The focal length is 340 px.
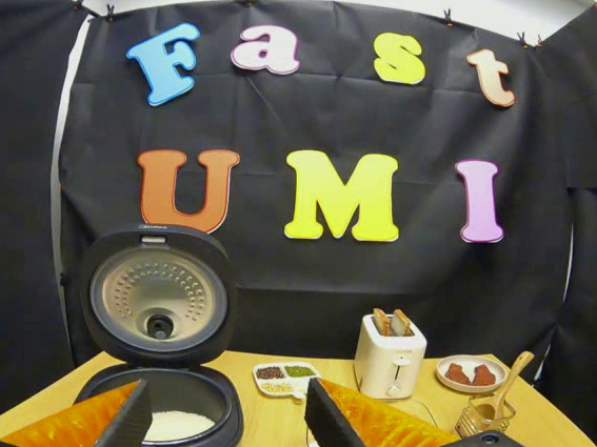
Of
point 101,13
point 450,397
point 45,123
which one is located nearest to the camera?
point 450,397

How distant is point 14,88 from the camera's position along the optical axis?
68.2 centimetres

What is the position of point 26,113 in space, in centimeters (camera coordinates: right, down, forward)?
(-82.8, -42.3, 74.8)

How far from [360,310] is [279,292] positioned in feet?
0.852

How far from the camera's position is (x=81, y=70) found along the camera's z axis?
0.914 m

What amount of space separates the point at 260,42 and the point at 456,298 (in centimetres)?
116.2

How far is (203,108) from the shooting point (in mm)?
999

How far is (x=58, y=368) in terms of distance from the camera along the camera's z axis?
0.861 metres

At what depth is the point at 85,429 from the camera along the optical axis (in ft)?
0.251

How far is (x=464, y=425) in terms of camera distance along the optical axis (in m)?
0.444

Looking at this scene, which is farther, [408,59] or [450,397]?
[408,59]

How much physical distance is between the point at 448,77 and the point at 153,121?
105.1 cm

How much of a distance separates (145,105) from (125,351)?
910 millimetres

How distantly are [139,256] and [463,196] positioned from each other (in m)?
0.981

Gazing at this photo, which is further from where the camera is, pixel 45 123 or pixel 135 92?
pixel 135 92

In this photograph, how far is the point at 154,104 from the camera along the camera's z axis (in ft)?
3.219

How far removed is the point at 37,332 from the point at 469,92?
1.779m

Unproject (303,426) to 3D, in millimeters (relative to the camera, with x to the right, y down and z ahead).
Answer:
(28, 432, 529)

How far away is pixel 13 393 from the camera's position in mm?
666

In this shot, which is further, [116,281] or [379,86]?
[379,86]

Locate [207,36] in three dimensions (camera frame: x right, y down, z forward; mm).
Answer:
(-283, -759, 985)

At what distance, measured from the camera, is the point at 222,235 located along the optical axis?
3.256 ft

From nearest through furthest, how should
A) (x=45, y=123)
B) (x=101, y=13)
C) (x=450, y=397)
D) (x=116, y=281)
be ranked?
(x=116, y=281)
(x=450, y=397)
(x=45, y=123)
(x=101, y=13)
